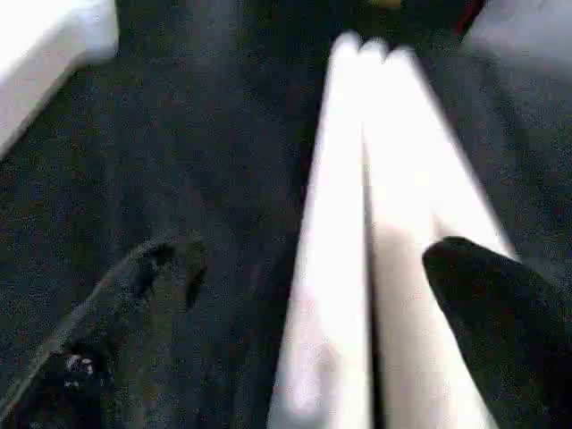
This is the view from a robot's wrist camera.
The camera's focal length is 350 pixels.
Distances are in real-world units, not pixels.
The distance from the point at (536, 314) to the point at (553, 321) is 0.3 cm.
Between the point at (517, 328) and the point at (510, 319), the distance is 0.2 cm.
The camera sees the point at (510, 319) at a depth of 6.8 cm.
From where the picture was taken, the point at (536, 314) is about 6.4 cm away.
